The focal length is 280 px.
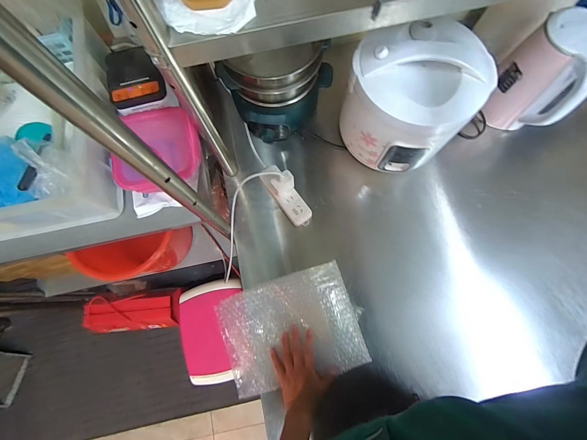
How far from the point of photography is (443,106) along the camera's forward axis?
20.32 inches

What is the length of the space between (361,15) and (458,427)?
101.3cm

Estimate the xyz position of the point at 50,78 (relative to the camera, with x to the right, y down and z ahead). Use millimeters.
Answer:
(-173, -101, 201)

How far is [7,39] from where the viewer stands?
0.170m

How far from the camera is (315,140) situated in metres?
0.753

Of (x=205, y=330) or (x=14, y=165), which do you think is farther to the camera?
(x=205, y=330)

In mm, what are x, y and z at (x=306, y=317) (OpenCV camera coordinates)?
(29, 218, 630)

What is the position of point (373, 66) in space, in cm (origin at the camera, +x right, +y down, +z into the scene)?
(14.9, -28.5, 52.3)

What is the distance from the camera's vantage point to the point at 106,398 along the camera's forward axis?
1.381 meters

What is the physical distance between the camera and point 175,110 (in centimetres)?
54.1

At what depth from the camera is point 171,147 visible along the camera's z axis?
57.1 centimetres

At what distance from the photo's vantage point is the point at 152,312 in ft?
3.598

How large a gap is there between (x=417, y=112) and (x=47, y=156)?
626 mm

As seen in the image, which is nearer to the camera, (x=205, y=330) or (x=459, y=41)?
(x=459, y=41)

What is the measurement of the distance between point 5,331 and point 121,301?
1.042 metres

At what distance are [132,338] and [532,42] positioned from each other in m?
1.758

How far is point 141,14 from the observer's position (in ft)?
1.043

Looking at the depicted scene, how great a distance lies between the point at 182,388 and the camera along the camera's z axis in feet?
4.474

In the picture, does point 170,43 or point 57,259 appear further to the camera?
point 57,259

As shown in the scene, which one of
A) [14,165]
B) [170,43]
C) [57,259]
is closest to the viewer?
[170,43]

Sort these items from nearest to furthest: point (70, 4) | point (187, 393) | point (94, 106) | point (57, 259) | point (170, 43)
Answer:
point (94, 106), point (170, 43), point (70, 4), point (57, 259), point (187, 393)

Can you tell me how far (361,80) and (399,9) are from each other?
2.197 ft

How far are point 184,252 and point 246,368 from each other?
55.0 cm
